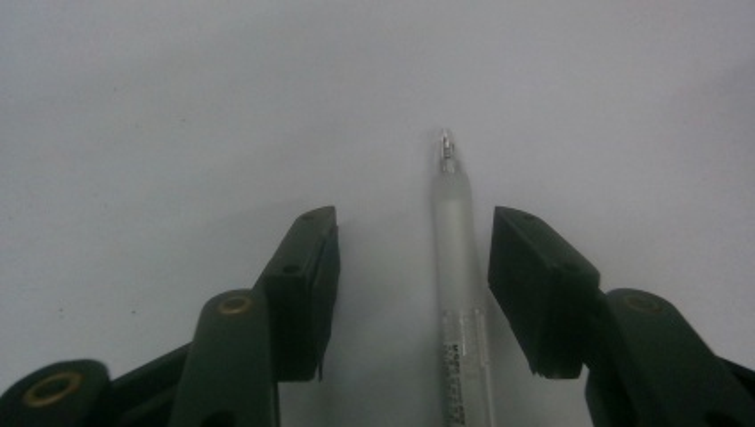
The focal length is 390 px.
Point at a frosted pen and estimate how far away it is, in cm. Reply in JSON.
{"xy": [460, 276], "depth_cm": 10.6}
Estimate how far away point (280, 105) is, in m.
0.125
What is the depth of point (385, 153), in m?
0.122
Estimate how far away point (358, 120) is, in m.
0.125
